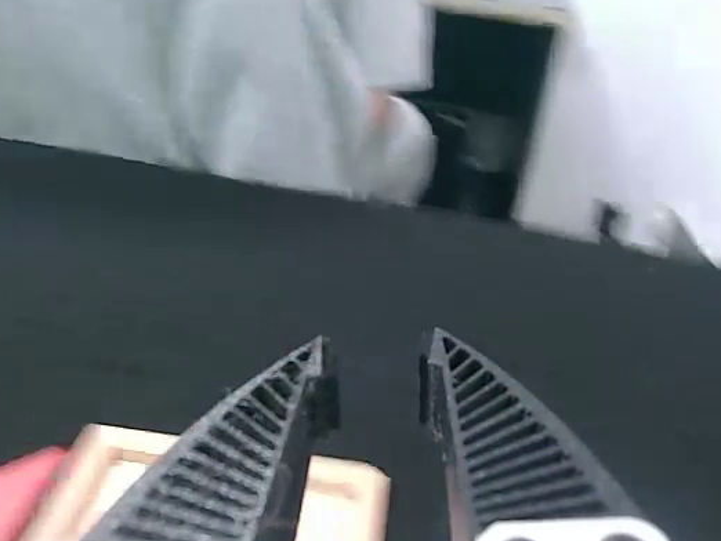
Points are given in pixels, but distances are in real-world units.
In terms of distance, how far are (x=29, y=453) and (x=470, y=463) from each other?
23.4 cm

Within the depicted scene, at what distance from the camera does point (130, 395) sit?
0.29 m

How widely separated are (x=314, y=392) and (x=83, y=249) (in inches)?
12.31

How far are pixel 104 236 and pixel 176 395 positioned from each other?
0.15m

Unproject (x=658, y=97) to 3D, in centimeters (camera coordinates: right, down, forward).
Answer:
(55.8, -32.5, 115.8)

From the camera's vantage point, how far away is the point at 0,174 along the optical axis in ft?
1.48

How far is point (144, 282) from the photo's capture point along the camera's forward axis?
1.201 feet

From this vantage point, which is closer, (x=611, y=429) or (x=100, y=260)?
(x=611, y=429)

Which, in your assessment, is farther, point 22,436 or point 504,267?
point 504,267

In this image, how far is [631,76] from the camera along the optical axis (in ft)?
3.79

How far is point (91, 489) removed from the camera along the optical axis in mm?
253

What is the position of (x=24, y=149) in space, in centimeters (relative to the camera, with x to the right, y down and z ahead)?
(-25.5, -9.2, 48.5)

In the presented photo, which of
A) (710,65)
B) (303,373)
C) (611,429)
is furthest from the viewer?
(710,65)

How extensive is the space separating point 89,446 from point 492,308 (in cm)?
22.7

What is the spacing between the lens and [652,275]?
0.43m

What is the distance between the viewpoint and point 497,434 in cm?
9.8

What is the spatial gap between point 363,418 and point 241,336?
0.08 metres

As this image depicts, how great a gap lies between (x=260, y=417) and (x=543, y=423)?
0.153 ft

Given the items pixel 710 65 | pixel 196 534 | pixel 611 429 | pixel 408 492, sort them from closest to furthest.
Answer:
pixel 196 534
pixel 408 492
pixel 611 429
pixel 710 65

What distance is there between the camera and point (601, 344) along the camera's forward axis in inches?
14.18

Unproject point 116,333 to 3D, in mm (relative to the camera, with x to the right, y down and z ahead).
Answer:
(-125, 32, 329)

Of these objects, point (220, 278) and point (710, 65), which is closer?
point (220, 278)

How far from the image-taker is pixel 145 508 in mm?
87
